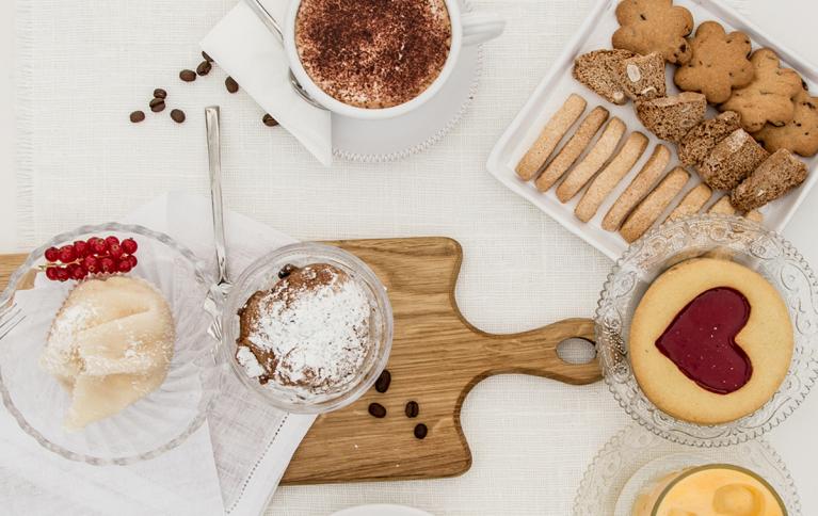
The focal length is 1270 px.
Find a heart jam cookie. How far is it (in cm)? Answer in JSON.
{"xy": [709, 341], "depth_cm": 72.4}
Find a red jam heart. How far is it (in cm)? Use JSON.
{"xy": [710, 340], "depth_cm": 72.4}
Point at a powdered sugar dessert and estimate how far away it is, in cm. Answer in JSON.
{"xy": [109, 347], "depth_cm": 69.8}
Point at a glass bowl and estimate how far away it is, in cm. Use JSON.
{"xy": [267, 281], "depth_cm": 75.2}
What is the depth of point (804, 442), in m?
0.80
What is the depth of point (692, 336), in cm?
72.5
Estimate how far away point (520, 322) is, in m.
0.80
